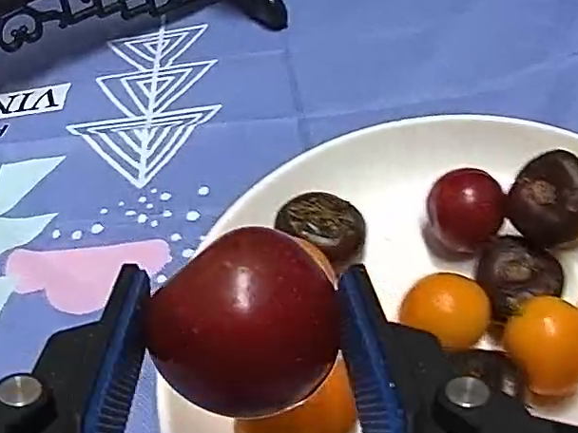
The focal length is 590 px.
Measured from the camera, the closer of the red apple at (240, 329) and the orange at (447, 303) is the red apple.
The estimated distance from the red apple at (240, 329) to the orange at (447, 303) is 13 centimeters.
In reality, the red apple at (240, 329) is 4 centimeters wide.
